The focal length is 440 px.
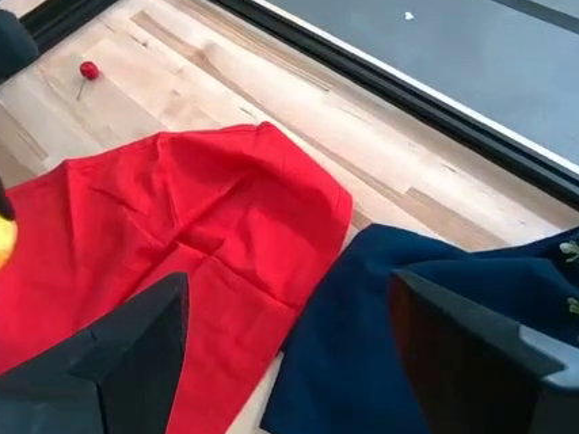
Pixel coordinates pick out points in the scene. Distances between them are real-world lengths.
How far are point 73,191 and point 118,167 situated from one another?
0.183 feet

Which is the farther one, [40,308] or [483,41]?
[483,41]

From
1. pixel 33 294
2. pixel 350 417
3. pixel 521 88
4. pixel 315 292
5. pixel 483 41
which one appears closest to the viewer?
pixel 350 417

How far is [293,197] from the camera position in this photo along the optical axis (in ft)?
1.442

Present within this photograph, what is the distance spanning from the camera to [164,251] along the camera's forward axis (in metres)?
0.420

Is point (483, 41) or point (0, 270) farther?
point (483, 41)

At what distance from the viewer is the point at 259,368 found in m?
0.372

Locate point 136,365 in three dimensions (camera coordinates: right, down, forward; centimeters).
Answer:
(-2.4, 2.4, 6.8)

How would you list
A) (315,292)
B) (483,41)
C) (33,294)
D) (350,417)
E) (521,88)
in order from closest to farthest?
(350,417), (315,292), (33,294), (521,88), (483,41)

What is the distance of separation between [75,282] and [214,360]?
16.5cm

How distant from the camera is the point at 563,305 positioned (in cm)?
35.1

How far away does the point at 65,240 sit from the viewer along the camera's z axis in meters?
0.449

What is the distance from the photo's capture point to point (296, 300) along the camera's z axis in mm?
396

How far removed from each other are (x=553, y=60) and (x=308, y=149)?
1.537 meters

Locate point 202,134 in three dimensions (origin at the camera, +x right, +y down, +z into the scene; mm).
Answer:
(-97, -91, 484)

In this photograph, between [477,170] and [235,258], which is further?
[477,170]

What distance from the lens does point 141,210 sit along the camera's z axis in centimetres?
45.1

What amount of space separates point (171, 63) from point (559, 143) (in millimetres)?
1340

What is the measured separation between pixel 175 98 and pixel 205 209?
0.178 meters

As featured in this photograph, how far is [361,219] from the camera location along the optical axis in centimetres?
43.2

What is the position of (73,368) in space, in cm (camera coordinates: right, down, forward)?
(-3.0, 2.1, 5.8)

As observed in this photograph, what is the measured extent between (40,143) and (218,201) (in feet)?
0.861

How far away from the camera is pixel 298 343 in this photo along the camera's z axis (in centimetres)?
37.3
